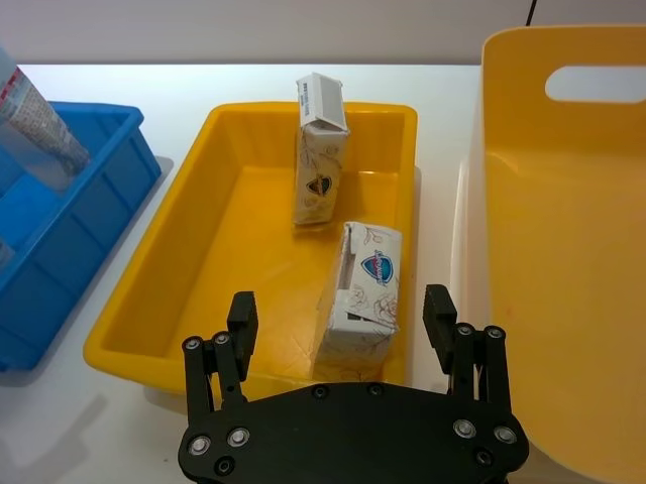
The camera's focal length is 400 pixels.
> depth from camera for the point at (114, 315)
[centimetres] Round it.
In camera coordinates, the point at (114, 315) has a depth of 23 cm.
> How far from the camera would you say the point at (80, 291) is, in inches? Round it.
The point at (80, 291) is at a depth of 13 in.
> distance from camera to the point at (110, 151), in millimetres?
The point at (110, 151) lies at roughly 325 mm from the camera.
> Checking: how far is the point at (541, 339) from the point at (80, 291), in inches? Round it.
Between the point at (541, 339) and the point at (80, 291), the distance is 14 in.
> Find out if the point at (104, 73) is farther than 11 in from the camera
yep
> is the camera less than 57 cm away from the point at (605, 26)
yep
